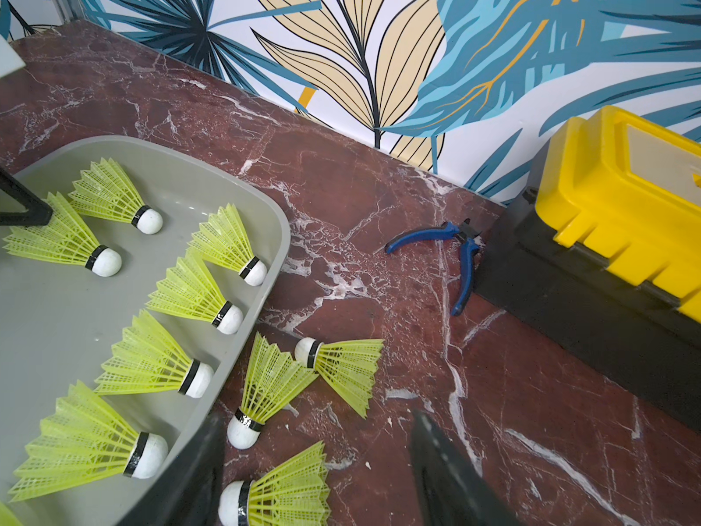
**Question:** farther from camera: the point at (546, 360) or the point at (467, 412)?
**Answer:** The point at (546, 360)

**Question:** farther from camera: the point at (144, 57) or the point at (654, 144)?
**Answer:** The point at (144, 57)

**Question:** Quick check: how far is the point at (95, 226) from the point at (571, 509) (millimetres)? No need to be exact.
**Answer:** 533 millimeters

